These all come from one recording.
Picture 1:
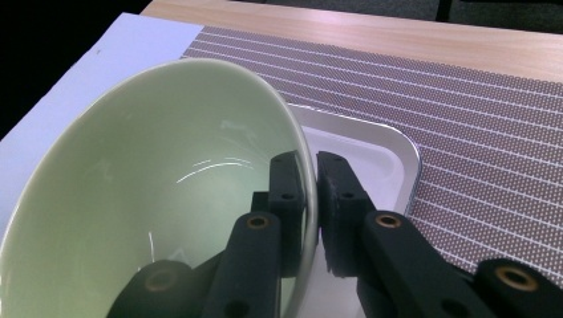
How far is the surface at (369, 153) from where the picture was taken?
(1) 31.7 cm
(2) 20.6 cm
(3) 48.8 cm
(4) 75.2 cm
2
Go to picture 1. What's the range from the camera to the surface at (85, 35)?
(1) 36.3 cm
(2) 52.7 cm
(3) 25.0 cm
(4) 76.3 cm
4
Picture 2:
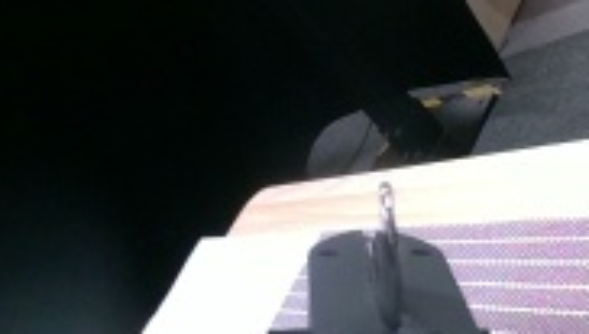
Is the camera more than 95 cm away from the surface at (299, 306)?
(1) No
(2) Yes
1
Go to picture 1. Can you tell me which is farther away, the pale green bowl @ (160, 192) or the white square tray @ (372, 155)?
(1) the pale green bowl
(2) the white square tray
2
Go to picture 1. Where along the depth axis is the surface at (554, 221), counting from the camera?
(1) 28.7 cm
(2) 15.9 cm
2
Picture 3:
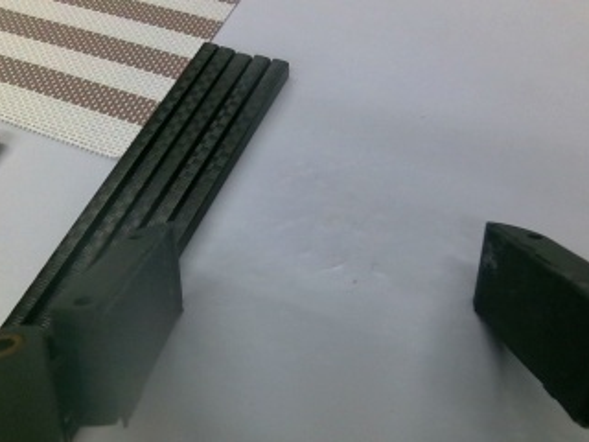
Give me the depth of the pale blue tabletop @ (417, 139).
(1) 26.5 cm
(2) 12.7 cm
2
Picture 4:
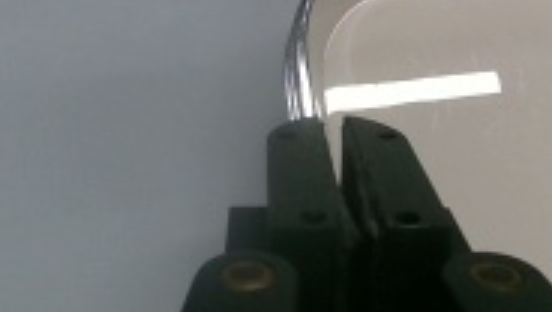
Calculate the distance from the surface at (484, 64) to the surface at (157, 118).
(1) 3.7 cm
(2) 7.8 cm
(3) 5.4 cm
2
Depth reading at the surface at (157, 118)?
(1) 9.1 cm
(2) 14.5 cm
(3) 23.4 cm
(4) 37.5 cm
2
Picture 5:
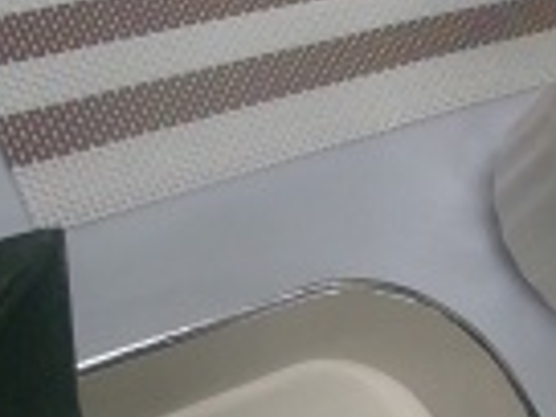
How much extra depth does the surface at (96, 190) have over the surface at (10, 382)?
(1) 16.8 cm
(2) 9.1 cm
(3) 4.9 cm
2
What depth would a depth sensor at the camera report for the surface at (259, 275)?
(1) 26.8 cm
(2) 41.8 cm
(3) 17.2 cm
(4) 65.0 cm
3
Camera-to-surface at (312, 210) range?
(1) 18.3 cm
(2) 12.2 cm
1
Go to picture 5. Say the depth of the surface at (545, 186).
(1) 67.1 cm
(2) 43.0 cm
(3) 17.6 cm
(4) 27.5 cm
3
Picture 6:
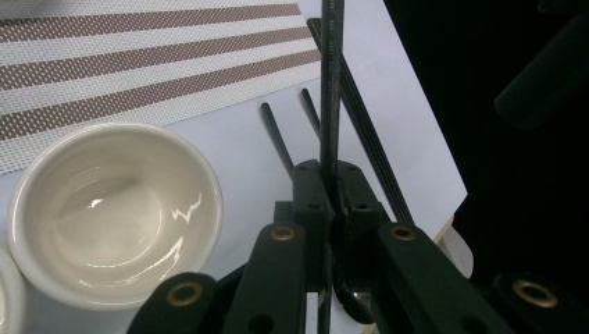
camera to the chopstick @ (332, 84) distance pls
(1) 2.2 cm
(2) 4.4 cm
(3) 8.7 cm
3
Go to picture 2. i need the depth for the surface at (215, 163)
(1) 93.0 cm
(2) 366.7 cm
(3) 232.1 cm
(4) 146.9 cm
4
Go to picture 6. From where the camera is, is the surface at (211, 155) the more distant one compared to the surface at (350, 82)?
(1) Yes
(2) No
2
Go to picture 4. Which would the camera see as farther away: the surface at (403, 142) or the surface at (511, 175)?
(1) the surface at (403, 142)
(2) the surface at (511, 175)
2
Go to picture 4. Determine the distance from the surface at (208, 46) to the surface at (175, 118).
1.9 cm
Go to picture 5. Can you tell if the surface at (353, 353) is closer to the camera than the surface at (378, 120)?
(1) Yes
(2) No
1
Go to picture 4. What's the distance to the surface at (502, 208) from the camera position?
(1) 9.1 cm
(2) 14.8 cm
2
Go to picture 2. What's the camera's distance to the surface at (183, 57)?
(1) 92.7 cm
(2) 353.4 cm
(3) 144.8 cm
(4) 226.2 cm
3
